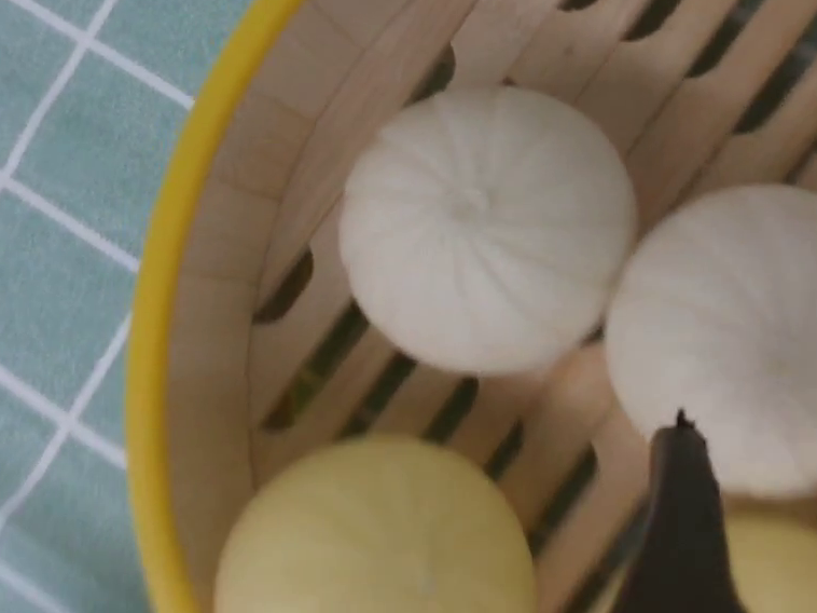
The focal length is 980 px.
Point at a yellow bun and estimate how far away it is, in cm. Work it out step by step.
Position in the image: (378, 547)
Opposite edges: (230, 536), (524, 536)
Apparent size = 524 − 230 = 294 px
True size ≈ 4.9 cm
Distance = focal length × true size ÷ apparent size = 980 × 4.9 ÷ 294 = 16.3 cm
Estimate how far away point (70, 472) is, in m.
0.23
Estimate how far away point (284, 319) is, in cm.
19.4
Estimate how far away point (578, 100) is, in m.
0.19
